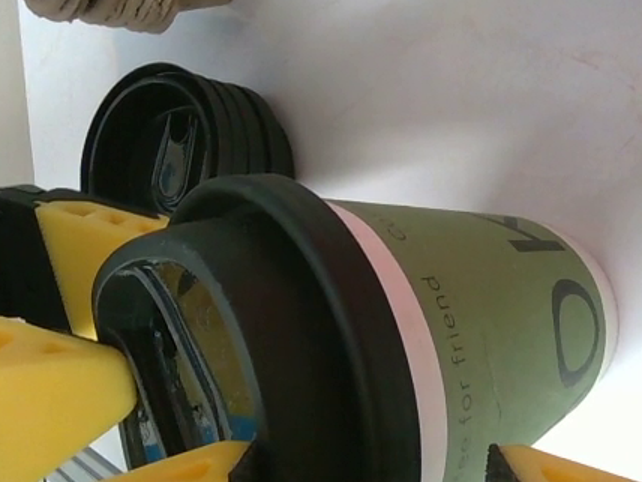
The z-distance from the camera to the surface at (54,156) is 22 in.
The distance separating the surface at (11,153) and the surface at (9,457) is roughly 25 in.
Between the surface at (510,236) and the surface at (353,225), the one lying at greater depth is the surface at (510,236).
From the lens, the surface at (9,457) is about 5 in away.
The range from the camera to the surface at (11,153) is 27 in.
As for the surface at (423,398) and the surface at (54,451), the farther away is the surface at (54,451).
